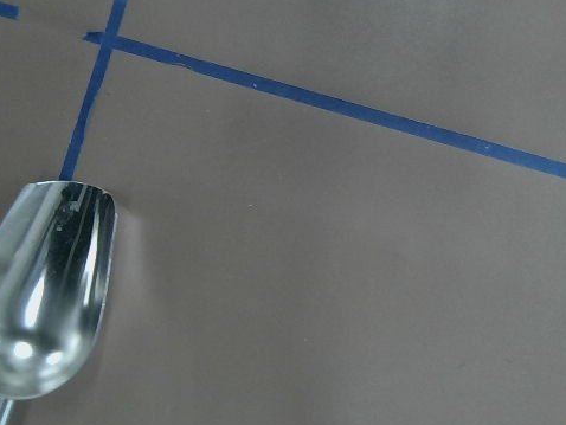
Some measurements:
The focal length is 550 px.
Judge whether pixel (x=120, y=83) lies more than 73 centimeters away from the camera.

no

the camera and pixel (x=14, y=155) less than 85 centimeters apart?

yes

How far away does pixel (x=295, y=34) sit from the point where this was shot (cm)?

39.8 centimeters

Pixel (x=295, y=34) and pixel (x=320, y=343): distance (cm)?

22.3 centimeters

